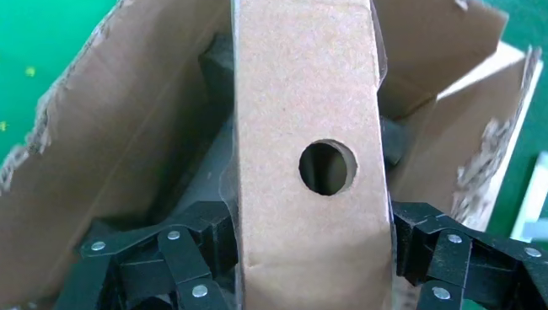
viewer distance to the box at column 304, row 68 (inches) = 5
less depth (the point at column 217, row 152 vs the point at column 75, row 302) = point at column 75, row 302
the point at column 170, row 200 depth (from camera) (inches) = 20
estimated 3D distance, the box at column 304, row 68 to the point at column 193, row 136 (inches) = 15
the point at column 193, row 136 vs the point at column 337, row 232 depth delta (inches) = 15
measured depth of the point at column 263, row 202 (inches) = 5
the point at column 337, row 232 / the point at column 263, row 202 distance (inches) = 1
